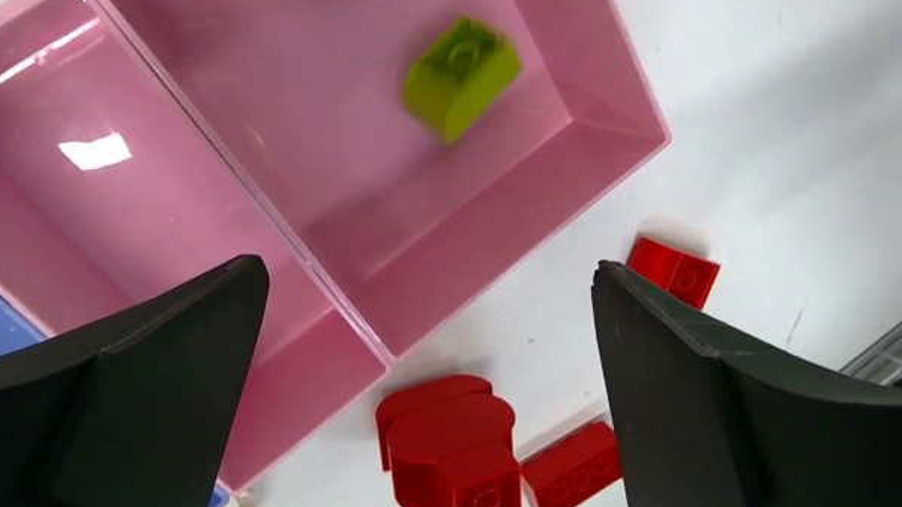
> Suppose a toy car drives from the narrow pink bin at pixel (56, 245) straight to the photo's left side. Does it have to cross the middle of the photo?
no
> To keep the part of the wider pink bin at pixel (296, 80) in the shot while discarding one half, left or right, which half goes?
right
